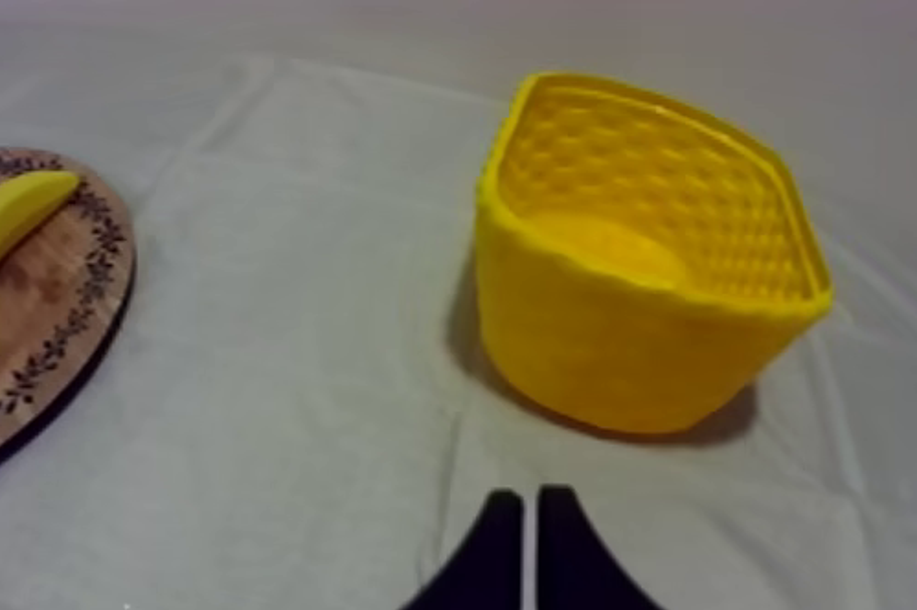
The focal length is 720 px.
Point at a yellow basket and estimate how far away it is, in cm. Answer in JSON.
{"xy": [690, 256], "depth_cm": 48.9}
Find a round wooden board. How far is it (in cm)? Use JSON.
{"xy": [59, 282], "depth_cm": 32.4}
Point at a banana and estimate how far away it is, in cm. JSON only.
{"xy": [17, 204], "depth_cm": 32.4}
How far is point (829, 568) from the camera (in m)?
0.340
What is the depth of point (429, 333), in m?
0.384
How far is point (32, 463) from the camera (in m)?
0.255
